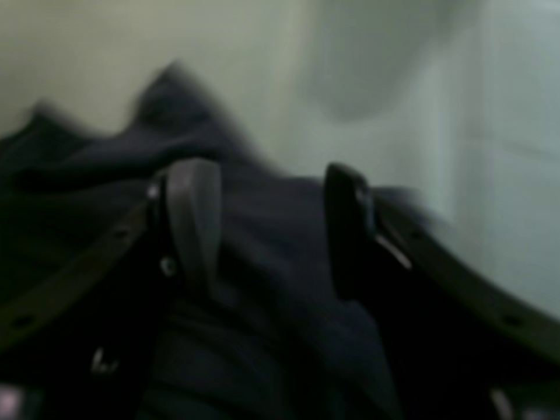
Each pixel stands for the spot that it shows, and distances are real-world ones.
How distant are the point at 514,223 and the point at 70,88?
1.013 feet

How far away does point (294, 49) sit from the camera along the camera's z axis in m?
0.244

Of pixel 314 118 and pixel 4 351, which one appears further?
pixel 314 118

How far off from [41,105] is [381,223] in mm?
240

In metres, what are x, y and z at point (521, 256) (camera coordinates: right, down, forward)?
(0.146, 0.028, 0.197)

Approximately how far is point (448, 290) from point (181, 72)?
0.229 m

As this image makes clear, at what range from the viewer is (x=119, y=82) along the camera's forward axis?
22.3 centimetres

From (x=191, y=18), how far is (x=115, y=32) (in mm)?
58

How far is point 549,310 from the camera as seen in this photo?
186 millimetres

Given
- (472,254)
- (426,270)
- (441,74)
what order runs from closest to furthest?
(426,270) → (472,254) → (441,74)

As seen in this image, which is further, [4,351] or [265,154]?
[265,154]

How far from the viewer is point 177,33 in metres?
0.243

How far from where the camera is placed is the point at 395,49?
9.86 inches

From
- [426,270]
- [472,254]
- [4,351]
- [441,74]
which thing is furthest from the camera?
[441,74]

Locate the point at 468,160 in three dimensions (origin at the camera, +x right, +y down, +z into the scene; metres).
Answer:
(0.127, -0.034, 0.219)

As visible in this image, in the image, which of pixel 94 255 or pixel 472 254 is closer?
pixel 94 255

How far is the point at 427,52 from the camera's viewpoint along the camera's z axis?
25.2 cm

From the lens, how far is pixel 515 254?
197 millimetres

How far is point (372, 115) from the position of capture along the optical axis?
0.228 meters

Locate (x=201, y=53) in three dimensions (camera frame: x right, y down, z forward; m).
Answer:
(-0.059, -0.117, 0.237)

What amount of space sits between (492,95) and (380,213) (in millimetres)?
220

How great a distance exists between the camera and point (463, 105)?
9.27 inches

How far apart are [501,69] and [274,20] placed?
181mm
